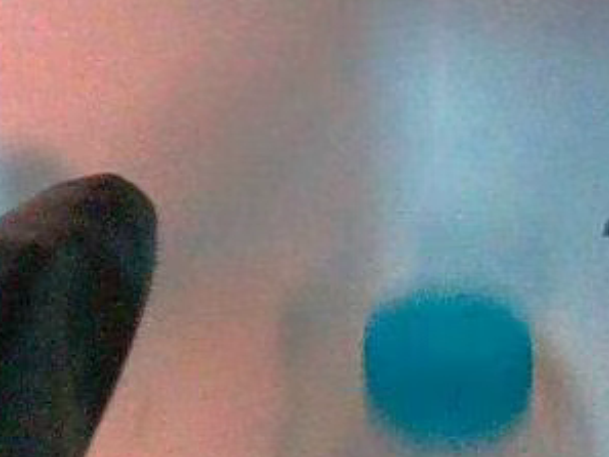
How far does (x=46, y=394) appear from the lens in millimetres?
74

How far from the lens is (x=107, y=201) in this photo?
3.70 inches

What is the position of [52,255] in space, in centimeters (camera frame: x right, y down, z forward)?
(-2.3, 0.2, 7.6)

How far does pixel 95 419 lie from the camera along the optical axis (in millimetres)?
87

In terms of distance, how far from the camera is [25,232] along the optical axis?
0.257 ft

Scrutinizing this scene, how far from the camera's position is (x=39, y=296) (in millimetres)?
73

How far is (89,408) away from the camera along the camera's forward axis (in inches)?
3.34

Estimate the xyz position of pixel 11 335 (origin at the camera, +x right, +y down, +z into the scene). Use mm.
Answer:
(-24, 8, 68)

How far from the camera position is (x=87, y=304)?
0.275 feet

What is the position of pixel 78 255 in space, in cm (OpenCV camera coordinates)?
(-2.2, 0.2, 8.1)

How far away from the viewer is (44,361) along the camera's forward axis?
7.3 cm

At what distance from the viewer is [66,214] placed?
3.34 inches
